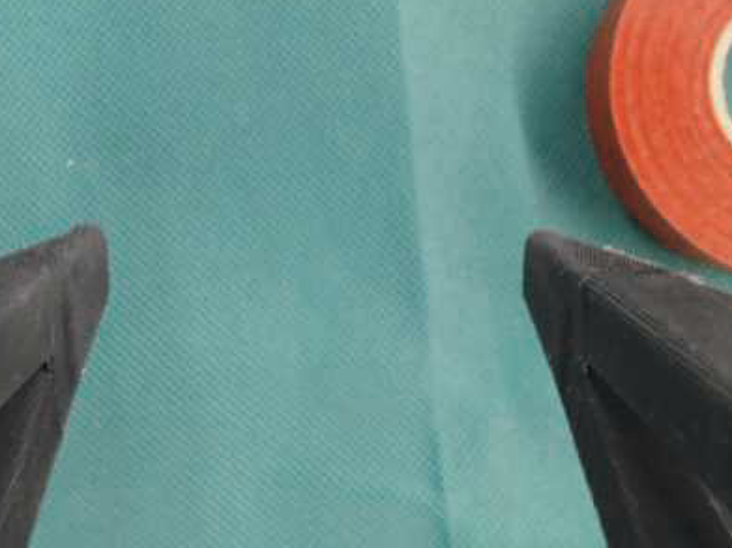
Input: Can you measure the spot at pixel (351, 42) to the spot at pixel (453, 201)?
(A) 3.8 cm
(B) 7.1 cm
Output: A
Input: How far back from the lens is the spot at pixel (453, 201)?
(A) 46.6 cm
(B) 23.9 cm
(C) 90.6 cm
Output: B
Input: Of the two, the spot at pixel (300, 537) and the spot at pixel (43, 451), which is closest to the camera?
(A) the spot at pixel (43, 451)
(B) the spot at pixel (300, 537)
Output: A
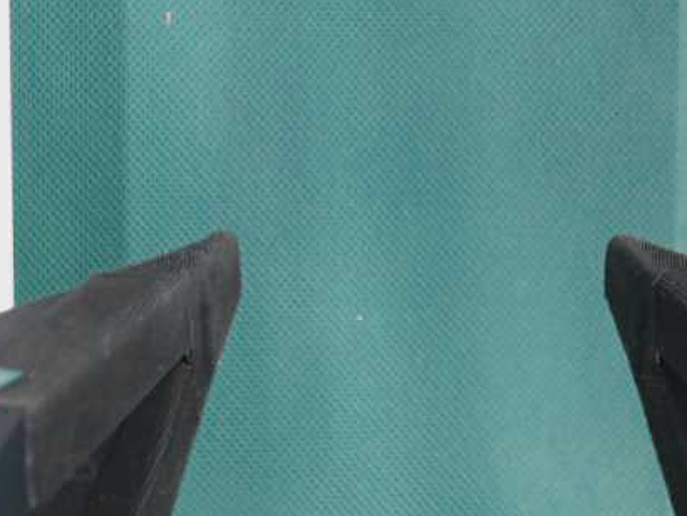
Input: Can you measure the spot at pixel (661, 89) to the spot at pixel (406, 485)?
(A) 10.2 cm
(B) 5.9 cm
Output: A
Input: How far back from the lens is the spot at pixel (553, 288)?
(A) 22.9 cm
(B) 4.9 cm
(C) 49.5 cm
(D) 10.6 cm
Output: A
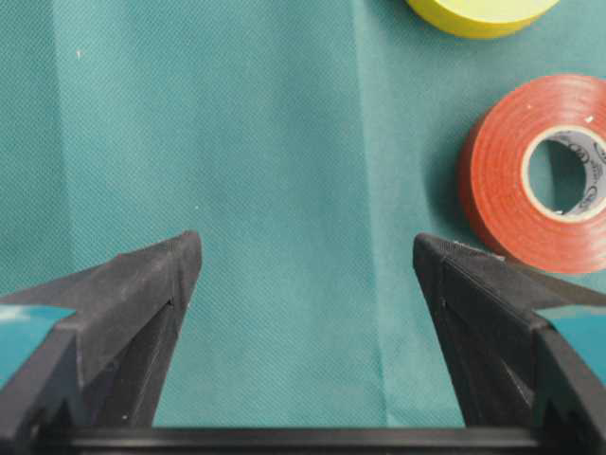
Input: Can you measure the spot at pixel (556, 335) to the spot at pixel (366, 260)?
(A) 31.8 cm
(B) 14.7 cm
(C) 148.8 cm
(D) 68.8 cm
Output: B
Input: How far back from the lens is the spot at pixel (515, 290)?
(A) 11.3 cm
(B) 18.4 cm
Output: A
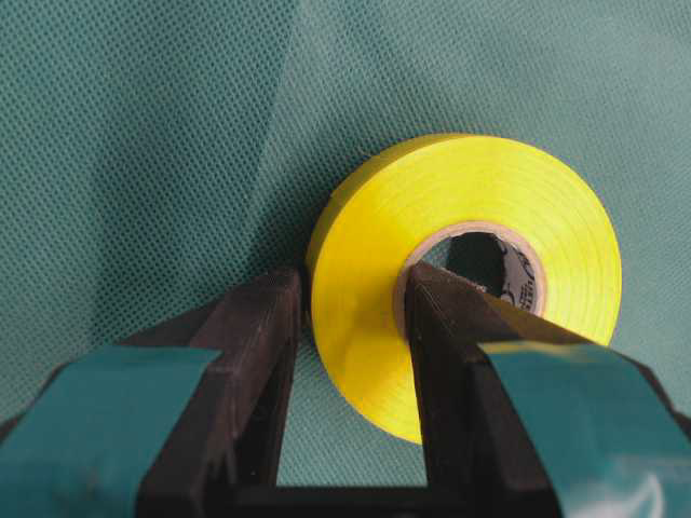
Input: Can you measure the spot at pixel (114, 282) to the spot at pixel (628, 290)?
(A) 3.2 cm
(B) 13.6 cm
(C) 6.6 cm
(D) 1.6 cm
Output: B
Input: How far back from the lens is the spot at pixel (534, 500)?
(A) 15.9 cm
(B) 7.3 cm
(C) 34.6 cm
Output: B
